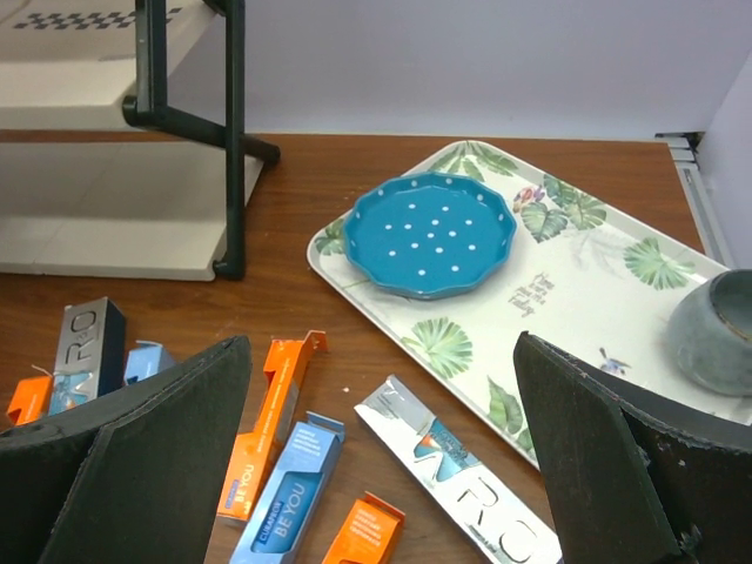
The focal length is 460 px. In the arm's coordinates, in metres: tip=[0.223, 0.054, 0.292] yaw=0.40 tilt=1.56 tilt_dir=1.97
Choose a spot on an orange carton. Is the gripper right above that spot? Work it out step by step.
Orange carton: pixel (256, 449)
Where the gripper would land: (417, 532)
Offset right in the picture ≈ -0.129 m
Offset up in the picture ≈ 0.058 m
Picture right, in the arm's axes = (cos(yaw), sin(yaw)) = (cos(0.40), sin(0.40)) = (0.921, 0.389)
Picture up, in the arm's axes = (-sin(yaw), cos(yaw)) = (-0.389, 0.921)
Move = offset right · picture right + offset up · picture up = -0.129 · (0.921, 0.389) + 0.058 · (-0.389, 0.921) = (-0.141, 0.003) m
Target = tip + move = (0.223, 0.054) + (-0.141, 0.003) = (0.082, 0.057) m
Length of the move = √((-0.141)² + 0.003²) = 0.141 m
Lined up (within 0.02 m)? 0.141 ≥ 0.02, so no
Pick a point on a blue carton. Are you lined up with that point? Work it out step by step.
Blue carton: pixel (286, 508)
Where the gripper would land: (417, 532)
Offset right in the picture ≈ -0.101 m
Offset up in the picture ≈ 0.015 m
Picture right, in the arm's axes = (cos(yaw), sin(yaw)) = (cos(0.40), sin(0.40)) = (0.921, 0.389)
Picture up, in the arm's axes = (-sin(yaw), cos(yaw)) = (-0.389, 0.921)
Move = offset right · picture right + offset up · picture up = -0.101 · (0.921, 0.389) + 0.015 · (-0.389, 0.921) = (-0.099, -0.025) m
Target = tip + move = (0.223, 0.054) + (-0.099, -0.025) = (0.124, 0.029) m
Length of the move = √((-0.099)² + (-0.025)²) = 0.102 m
Lined up (within 0.02 m)? 0.102 ≥ 0.02, so no
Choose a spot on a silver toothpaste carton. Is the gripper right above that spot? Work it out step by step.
Silver toothpaste carton: pixel (491, 516)
Where the gripper would land: (417, 532)
Offset right in the picture ≈ 0.056 m
Offset up in the picture ≈ 0.002 m
Picture right, in the arm's axes = (cos(yaw), sin(yaw)) = (cos(0.40), sin(0.40)) = (0.921, 0.389)
Picture up, in the arm's axes = (-sin(yaw), cos(yaw)) = (-0.389, 0.921)
Move = offset right · picture right + offset up · picture up = 0.056 · (0.921, 0.389) + 0.002 · (-0.389, 0.921) = (0.051, 0.024) m
Target = tip + move = (0.223, 0.054) + (0.051, 0.024) = (0.274, 0.078) m
Length of the move = √(0.051² + 0.024²) = 0.056 m
Lined up (within 0.02 m)? 0.056 ≥ 0.02, so no
